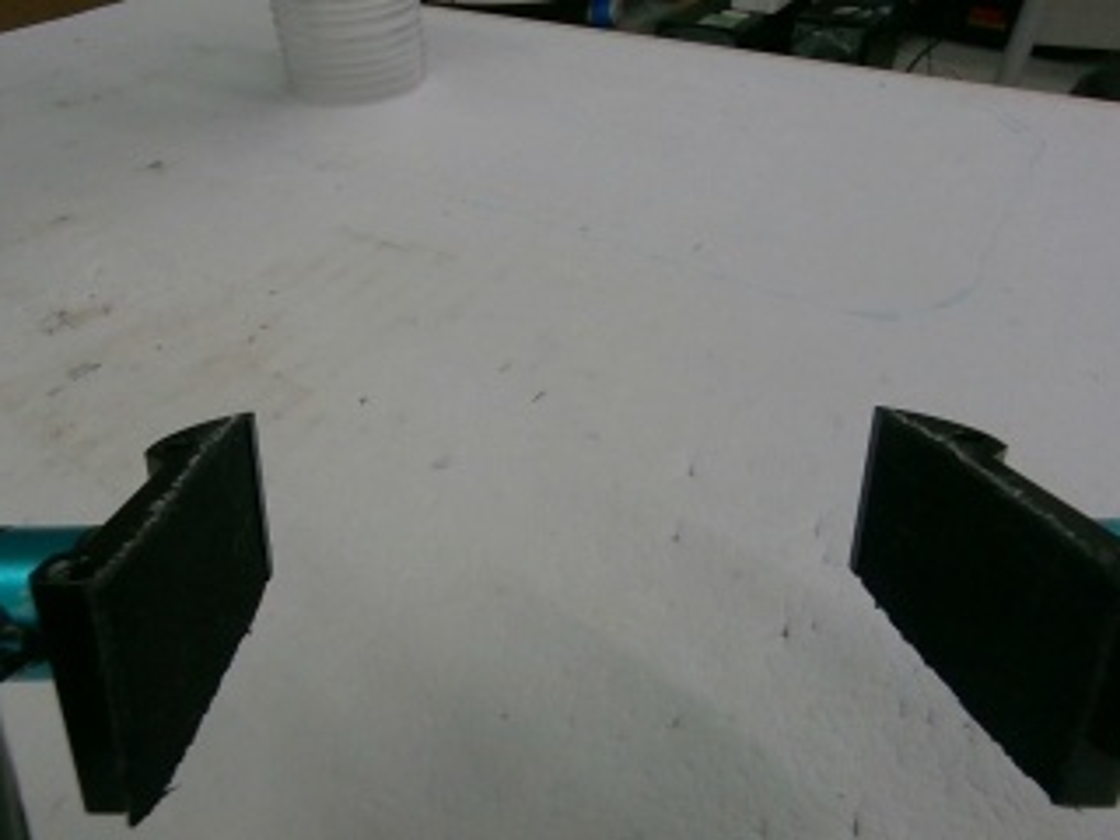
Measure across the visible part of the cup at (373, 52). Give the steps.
Actual size ~ 6.8 cm
Endpoints: (281, 52), (425, 52)
Size in the image = 425 - 281 = 144 px
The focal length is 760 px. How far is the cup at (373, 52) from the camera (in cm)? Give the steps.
Distance = focal length * actual size / size in the image = 760 * 6.8 / 144 = 35.9 cm
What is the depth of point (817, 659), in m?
0.132
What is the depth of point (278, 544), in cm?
15.9
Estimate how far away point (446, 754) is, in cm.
12.4
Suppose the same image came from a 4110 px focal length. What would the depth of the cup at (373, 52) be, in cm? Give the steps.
Distance = focal length * actual size / size in the image = 4110 * 6.8 / 144 = 194.1 cm
